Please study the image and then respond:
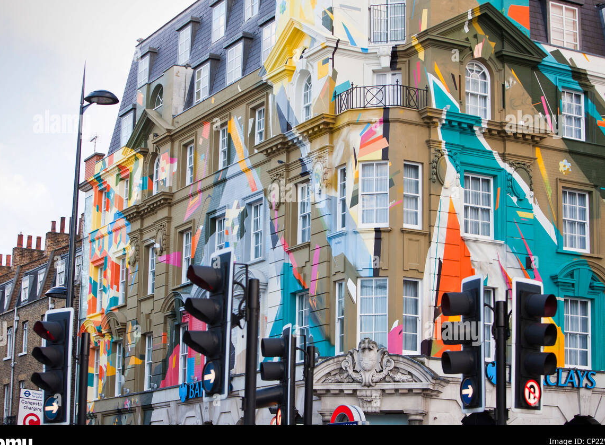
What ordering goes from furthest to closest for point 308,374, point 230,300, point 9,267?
point 9,267
point 308,374
point 230,300

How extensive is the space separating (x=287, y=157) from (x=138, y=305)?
479 inches

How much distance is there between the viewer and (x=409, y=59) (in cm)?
3316

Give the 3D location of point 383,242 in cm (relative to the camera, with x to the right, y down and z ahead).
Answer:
(249, 60, 3081)

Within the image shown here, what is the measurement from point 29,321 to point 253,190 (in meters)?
25.4

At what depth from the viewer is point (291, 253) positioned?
34128mm

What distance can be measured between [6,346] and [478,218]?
121ft

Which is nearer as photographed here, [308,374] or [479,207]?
[308,374]

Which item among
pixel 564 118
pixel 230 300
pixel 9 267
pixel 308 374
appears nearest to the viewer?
pixel 230 300

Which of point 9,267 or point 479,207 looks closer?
point 479,207

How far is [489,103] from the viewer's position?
3380cm

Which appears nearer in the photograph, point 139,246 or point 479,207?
point 479,207

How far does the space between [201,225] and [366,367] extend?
41.1 feet

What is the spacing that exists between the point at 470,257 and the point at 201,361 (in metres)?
11.5

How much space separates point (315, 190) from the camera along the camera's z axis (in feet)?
109

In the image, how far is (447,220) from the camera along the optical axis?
3174cm

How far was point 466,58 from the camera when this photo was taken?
110 ft

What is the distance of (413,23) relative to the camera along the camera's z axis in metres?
33.2

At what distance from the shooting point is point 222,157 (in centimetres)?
3994

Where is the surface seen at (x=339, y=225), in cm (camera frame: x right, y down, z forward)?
(117, 10, 3196)

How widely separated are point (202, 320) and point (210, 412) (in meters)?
28.3

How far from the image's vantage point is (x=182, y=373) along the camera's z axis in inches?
1559

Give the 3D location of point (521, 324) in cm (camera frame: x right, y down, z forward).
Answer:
(207, 96, 948)
